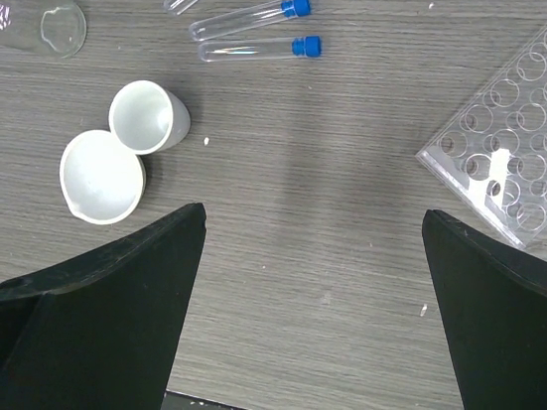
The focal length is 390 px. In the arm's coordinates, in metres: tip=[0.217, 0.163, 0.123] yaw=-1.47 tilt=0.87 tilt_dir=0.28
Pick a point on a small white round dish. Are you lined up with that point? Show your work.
Small white round dish: pixel (102, 176)
Going straight down, the gripper lands at: (349, 195)
Gap right in the picture ≈ -0.172 m
Gap up in the picture ≈ 0.010 m
Picture right, in the arm's axes = (cos(yaw), sin(yaw)) = (cos(-1.47), sin(-1.47)) = (0.101, -0.995)
Picture up, in the arm's axes = (-sin(yaw), cos(yaw)) = (0.995, 0.101)
Move = gap right · picture right + gap up · picture up = -0.172 · (0.101, -0.995) + 0.010 · (0.995, 0.101) = (-0.007, 0.172) m
New position = tip + move = (0.217, 0.163) + (-0.007, 0.172) = (0.210, 0.335) m
Distance to move = √((-0.007)² + 0.172²) = 0.172 m
Lined up (within 0.02 m)? 0.172 ≥ 0.02, so no
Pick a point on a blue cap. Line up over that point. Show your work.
Blue cap: pixel (308, 47)
Going straight down, the gripper lands at: (349, 195)
Gap right in the picture ≈ -0.026 m
Gap up in the picture ≈ 0.094 m
Picture right, in the arm's axes = (cos(yaw), sin(yaw)) = (cos(-1.47), sin(-1.47)) = (0.101, -0.995)
Picture up, in the arm's axes = (-sin(yaw), cos(yaw)) = (0.995, 0.101)
Move = gap right · picture right + gap up · picture up = -0.026 · (0.101, -0.995) + 0.094 · (0.995, 0.101) = (0.091, 0.035) m
New position = tip + move = (0.217, 0.163) + (0.091, 0.035) = (0.308, 0.198) m
Distance to move = √(0.091² + 0.035²) = 0.097 m
Already lined up (within 0.02 m)? 0.097 ≥ 0.02, so no
